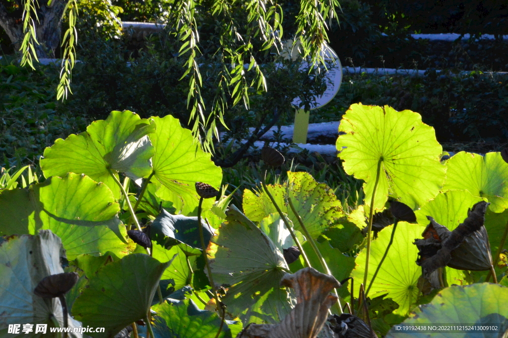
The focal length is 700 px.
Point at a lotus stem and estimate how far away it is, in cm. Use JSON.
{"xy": [207, 259], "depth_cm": 154.7}
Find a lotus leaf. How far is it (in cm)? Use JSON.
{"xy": [393, 153], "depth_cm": 176.5}
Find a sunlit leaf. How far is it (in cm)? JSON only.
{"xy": [104, 150], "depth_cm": 191.0}
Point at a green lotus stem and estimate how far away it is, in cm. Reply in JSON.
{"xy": [370, 220], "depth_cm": 169.1}
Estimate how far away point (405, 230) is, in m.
1.706
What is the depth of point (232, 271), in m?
1.571
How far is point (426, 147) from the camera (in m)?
1.738
